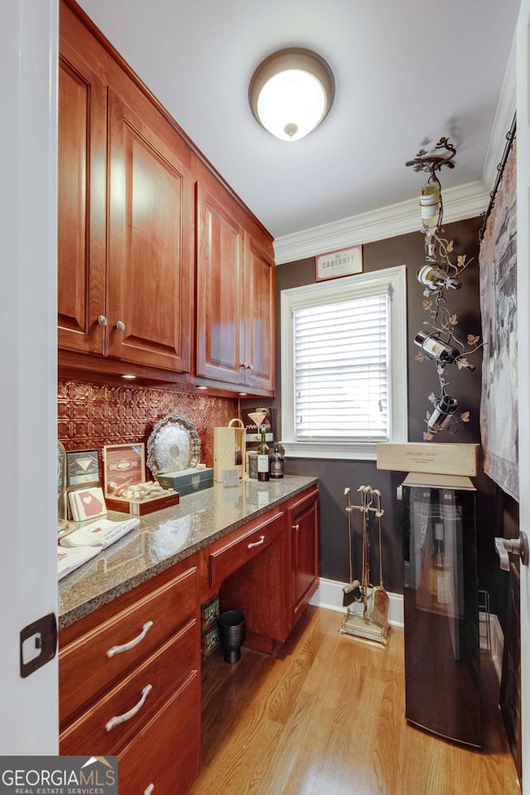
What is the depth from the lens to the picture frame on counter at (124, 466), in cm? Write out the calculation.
Opposite edges: (114, 444), (114, 493)
Real span across the view ≈ 23.4 cm
Apparent span = 493 − 444 = 49 px
Focal length ≈ 330 px
Depth = focal length × real span / apparent span = 330 × 23.4 / 49 = 157.6 cm
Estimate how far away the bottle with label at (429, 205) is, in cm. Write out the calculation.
Opposite edges: (428, 182), (433, 235)
Real span across the view ≈ 26.8 cm
Apparent span = √((433 − 428)² + (235 − 182)²) = 53 px
Depth = focal length × real span / apparent span = 330 × 26.8 / 53 = 166.9 cm
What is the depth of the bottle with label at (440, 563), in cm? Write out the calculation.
Opposite edges: (439, 522), (440, 604)
Real span across the view ≈ 35.3 cm
Apparent span = √((440 − 439)² + (604 − 522)²) = 82 px
Depth = focal length × real span / apparent span = 330 × 35.3 / 82 = 142.1 cm
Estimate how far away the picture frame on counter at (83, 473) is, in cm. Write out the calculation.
Opposite edges: (83, 451), (83, 488)
Real span across the view ≈ 15.2 cm
Apparent span = 488 − 451 = 37 px
Depth = focal length × real span / apparent span = 330 × 15.2 / 37 = 135.6 cm
